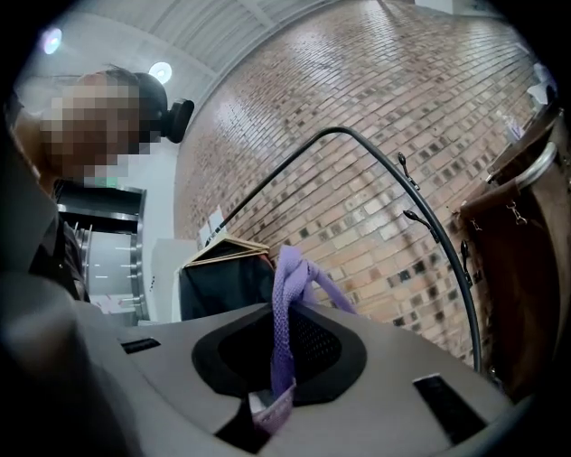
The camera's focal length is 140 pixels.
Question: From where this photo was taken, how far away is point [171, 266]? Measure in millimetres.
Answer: Somewhere near 1027 mm.

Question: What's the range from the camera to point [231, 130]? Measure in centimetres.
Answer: Looks like 124.2 cm.

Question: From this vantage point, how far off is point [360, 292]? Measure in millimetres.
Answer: I'd say 520 mm.

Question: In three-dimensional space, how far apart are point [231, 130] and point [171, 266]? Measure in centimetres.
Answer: Straight line: 151.5 cm.

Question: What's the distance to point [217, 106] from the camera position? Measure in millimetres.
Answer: Approximately 1714 mm.

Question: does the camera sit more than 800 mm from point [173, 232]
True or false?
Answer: true

